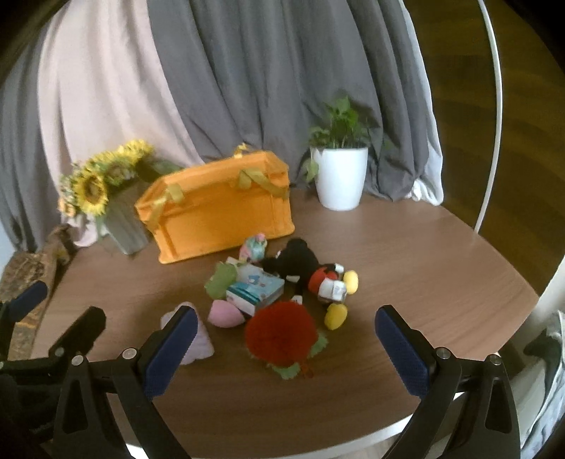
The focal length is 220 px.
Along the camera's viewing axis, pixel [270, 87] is 41.5 centimetres out.
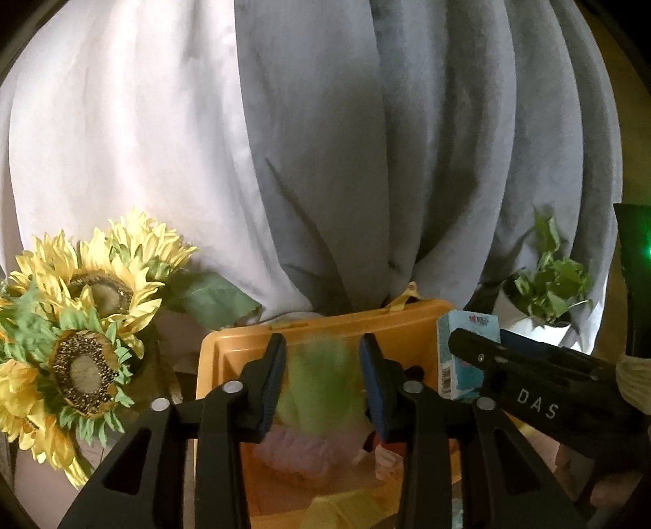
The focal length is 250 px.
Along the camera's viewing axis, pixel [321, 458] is 20.1 centimetres out.
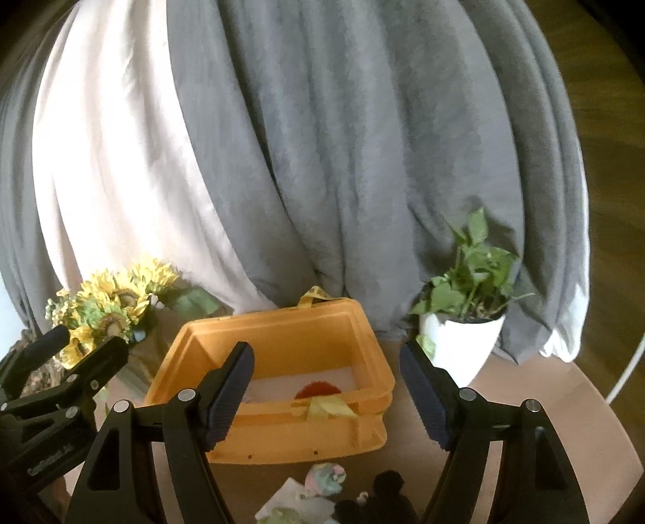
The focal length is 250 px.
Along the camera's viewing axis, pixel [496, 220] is 31.6 centimetres out.
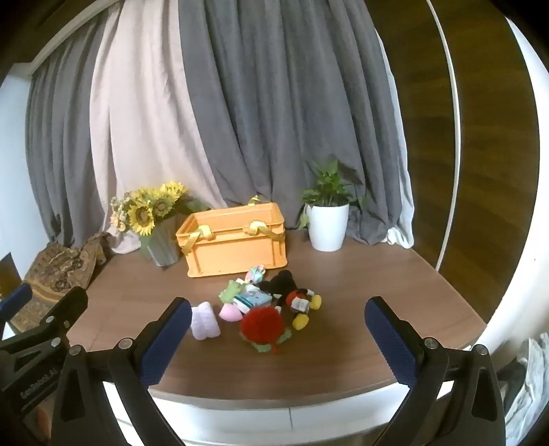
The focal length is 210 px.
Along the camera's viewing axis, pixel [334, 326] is 38.7 centimetres out.
